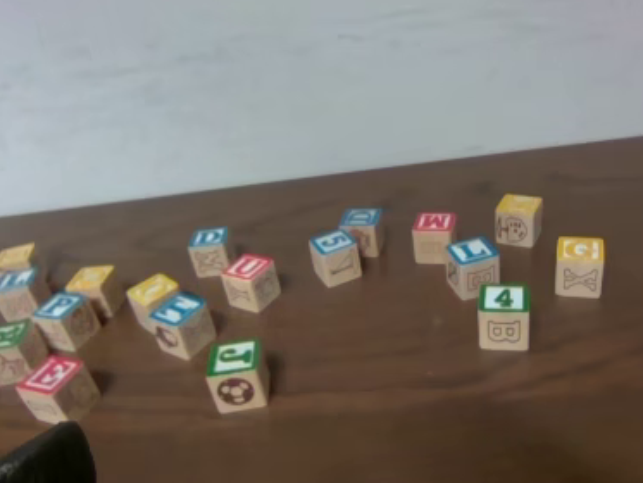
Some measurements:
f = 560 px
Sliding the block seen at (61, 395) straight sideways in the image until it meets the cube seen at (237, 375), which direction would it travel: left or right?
right
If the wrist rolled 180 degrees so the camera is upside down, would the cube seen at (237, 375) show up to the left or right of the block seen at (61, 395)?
left
